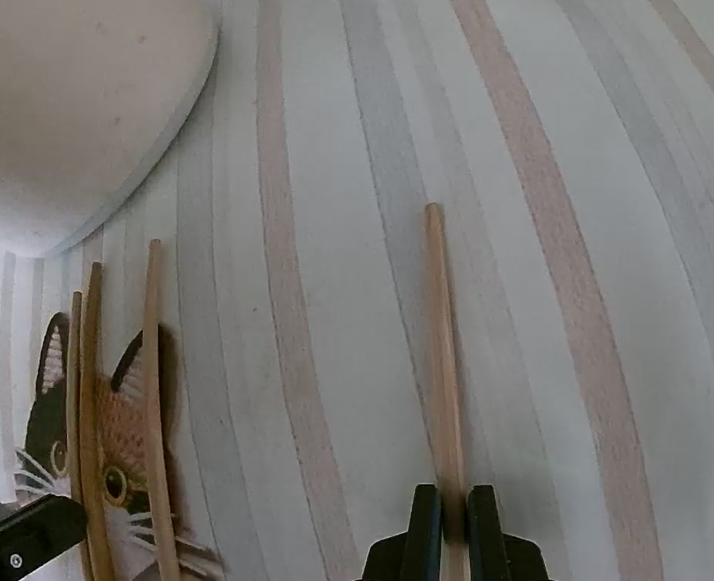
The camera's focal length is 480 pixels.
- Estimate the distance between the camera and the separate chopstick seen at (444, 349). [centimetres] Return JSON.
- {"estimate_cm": 13.9}
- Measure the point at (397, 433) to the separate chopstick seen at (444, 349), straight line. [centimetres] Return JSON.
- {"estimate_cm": 2.9}
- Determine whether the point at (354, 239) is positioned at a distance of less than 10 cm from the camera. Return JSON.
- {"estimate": false}
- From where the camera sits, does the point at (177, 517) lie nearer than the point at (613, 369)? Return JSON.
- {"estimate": false}
